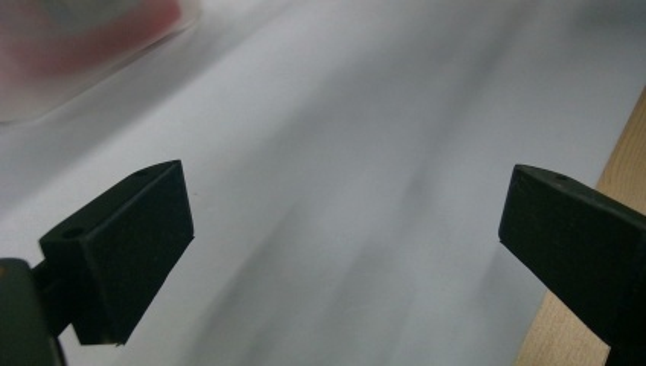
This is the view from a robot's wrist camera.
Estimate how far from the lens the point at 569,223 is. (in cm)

7 centimeters

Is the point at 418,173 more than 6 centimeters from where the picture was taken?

yes

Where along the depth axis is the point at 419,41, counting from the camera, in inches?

7 inches

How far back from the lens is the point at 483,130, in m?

0.16 meters

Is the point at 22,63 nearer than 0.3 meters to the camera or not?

yes

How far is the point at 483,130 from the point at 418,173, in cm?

4 centimeters

